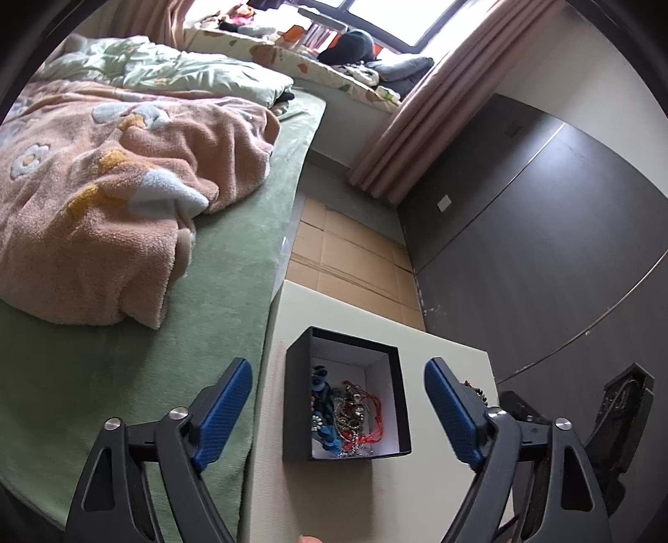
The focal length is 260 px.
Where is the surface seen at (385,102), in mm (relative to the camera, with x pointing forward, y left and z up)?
(1327, -313, 1055)

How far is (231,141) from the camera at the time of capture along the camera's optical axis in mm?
336

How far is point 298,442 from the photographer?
0.168 meters

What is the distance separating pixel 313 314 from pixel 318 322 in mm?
11

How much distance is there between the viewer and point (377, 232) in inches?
58.23

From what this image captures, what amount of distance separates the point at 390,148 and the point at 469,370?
4.515 ft

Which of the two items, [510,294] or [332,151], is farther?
[332,151]

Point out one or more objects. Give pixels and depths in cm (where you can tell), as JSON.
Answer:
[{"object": "pale table", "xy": [376, 493], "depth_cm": 19.1}, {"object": "black open box", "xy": [300, 351], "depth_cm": 22.1}, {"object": "bed", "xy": [233, 267], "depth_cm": 29.0}, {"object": "dark wardrobe wall", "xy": [544, 233], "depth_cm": 71.1}, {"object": "peach blanket", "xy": [104, 200]}]

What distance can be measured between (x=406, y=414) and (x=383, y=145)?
1.496m

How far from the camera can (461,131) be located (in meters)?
1.388

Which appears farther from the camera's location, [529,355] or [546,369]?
[529,355]

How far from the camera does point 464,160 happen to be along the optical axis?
129.0 cm

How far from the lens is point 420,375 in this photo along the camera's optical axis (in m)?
0.333

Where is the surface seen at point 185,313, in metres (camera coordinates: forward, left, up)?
(0.223, 0.147, -0.039)

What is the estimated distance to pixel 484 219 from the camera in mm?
1029

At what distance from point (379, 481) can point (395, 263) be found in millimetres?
1222

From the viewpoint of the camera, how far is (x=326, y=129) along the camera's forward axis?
58.35 inches

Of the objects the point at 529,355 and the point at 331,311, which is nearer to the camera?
the point at 331,311
